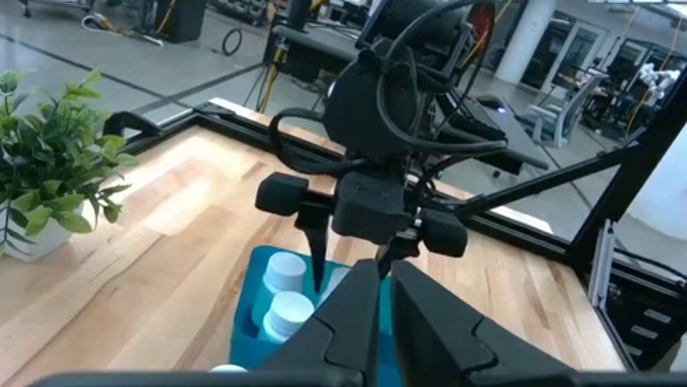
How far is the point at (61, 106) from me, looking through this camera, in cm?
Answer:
39.7 cm
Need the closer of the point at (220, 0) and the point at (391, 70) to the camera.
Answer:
The point at (391, 70)
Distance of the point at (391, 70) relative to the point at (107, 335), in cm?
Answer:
31.5 cm
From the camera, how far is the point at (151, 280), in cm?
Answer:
44.0 cm
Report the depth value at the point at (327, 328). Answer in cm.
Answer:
6.9 cm
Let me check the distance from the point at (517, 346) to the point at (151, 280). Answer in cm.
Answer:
43.9 cm
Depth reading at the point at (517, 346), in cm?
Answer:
6.4 cm
